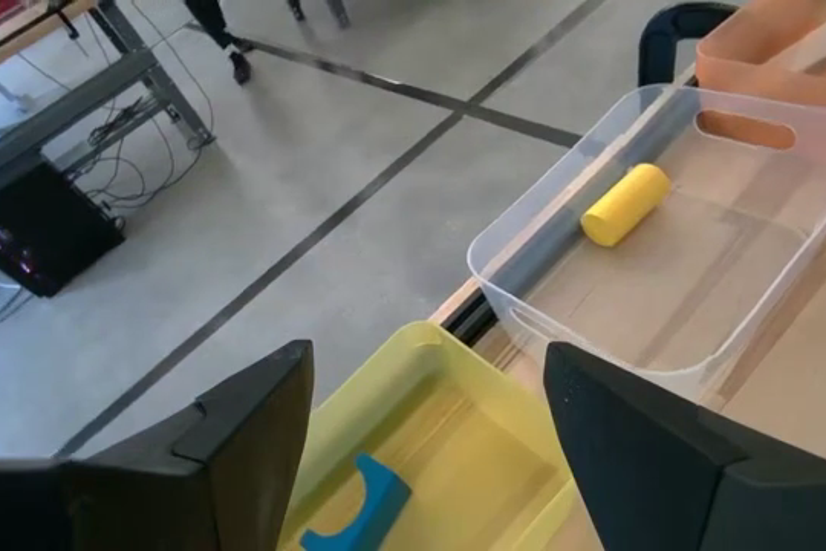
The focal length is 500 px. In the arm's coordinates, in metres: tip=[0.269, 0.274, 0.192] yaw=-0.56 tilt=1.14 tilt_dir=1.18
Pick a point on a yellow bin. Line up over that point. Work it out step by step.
Yellow bin: at (429, 410)
Spot straight below the gripper: below the picture
Offset right in the picture: about -0.061 m
Offset up in the picture: about 0.103 m
Picture right, in the arm's axes = (cos(yaw), sin(yaw)) = (cos(-0.56), sin(-0.56)) = (0.847, -0.531)
Picture up, in the arm's axes = (-sin(yaw), cos(yaw)) = (0.531, 0.847)
Move = offset right * picture right + offset up * picture up = -0.061 * (0.847, -0.531) + 0.103 * (0.531, 0.847) = (0.003, 0.120) m
Target = tip + move = (0.269, 0.274) + (0.003, 0.120) = (0.272, 0.394) m
Distance to move = sqrt(0.003^2 + 0.120^2) = 0.120 m
Lined up before the move (within 0.02 m)? 0.120 >= 0.02, so no
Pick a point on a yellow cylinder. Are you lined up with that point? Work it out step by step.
Yellow cylinder: at (640, 190)
Spot straight below the gripper: below the picture
Offset right in the picture: about 0.112 m
Offset up in the picture: about 0.225 m
Picture right, in the arm's axes = (cos(yaw), sin(yaw)) = (cos(-0.56), sin(-0.56)) = (0.847, -0.531)
Picture up, in the arm's axes = (-sin(yaw), cos(yaw)) = (0.531, 0.847)
Move = offset right * picture right + offset up * picture up = 0.112 * (0.847, -0.531) + 0.225 * (0.531, 0.847) = (0.214, 0.131) m
Target = tip + move = (0.269, 0.274) + (0.214, 0.131) = (0.483, 0.405) m
Distance to move = sqrt(0.214^2 + 0.131^2) = 0.251 m
Lined up (within 0.02 m)? 0.251 >= 0.02, so no
